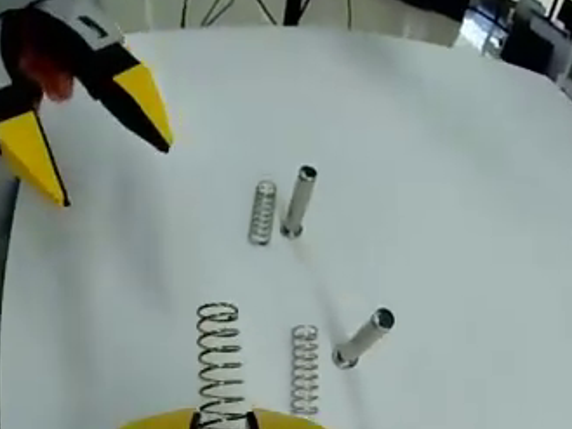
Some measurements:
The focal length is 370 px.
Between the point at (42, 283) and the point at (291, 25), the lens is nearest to the point at (42, 283).
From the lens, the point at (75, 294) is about eight inches away.
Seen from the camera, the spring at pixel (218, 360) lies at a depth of eight inches.
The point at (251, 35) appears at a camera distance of twenty inches.
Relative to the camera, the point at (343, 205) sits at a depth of twelve inches.
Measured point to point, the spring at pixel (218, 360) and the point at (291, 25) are thirty-one inches apart.
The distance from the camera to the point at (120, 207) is ten inches.
